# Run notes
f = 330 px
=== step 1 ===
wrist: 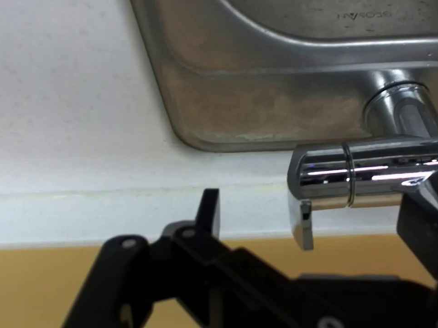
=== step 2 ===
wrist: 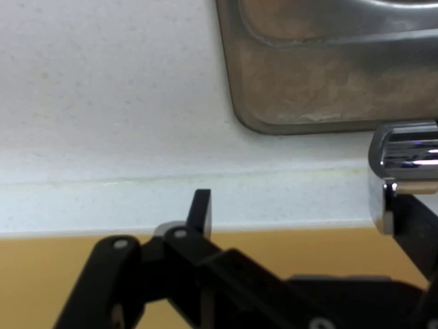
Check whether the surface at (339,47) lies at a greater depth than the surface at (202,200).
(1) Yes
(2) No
1
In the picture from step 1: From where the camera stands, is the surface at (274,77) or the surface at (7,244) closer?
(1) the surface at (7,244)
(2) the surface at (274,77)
2
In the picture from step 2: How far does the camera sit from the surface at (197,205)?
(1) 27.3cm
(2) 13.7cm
2
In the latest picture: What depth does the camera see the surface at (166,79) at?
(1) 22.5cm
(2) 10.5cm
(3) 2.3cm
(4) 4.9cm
1
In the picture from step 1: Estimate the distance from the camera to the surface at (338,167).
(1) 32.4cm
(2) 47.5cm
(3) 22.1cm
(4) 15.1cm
3
